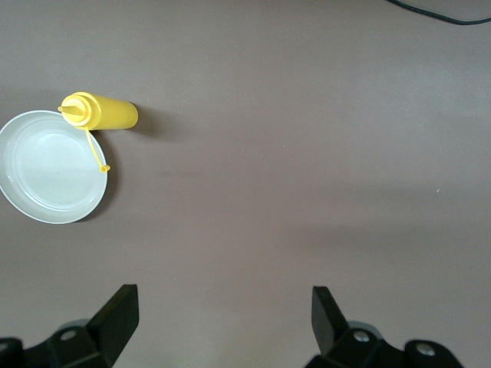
Determine how far the end effector tips are from the yellow squeeze bottle at (x=89, y=111). No need to be exact. Answer: 0.31 m
